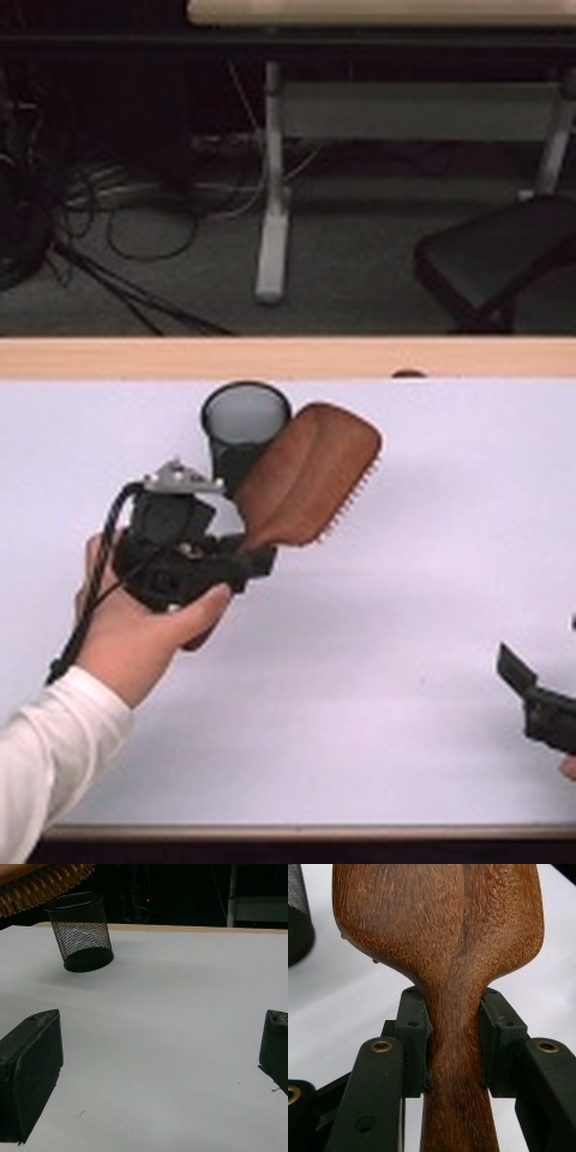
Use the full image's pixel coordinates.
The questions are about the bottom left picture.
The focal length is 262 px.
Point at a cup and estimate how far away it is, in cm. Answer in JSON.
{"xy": [82, 933], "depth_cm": 36.7}
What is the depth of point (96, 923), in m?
0.370
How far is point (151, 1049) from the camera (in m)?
0.245
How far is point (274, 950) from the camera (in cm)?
37.5
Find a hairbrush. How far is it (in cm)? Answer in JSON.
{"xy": [25, 885], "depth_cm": 21.0}
